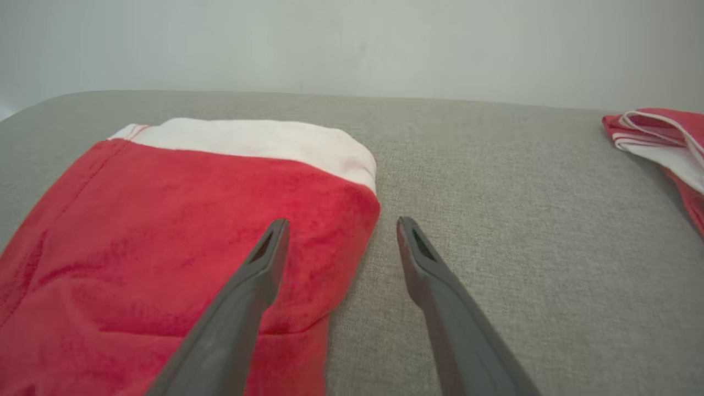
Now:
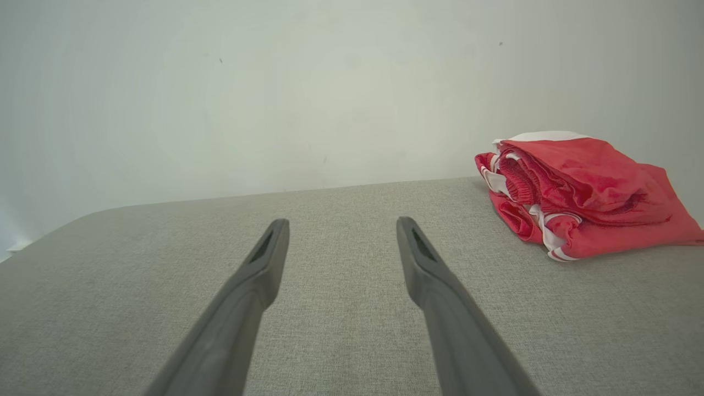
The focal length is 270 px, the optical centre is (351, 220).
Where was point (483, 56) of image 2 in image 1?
out of view
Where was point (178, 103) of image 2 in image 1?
out of view
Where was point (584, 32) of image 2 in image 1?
out of view
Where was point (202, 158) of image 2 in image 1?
[189, 23]
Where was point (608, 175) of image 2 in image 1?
out of view
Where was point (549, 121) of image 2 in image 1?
out of view
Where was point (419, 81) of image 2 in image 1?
out of view
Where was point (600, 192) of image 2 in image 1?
out of view
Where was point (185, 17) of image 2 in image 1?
out of view
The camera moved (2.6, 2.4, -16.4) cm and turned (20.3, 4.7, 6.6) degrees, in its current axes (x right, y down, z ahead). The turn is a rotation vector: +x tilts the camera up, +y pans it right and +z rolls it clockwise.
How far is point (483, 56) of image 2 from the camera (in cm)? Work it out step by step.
Match in image 1: out of view, so can't triangulate
Depth: about 51.8 cm
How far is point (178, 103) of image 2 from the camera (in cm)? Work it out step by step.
Match in image 1: out of view, so can't triangulate
Depth: about 62.4 cm
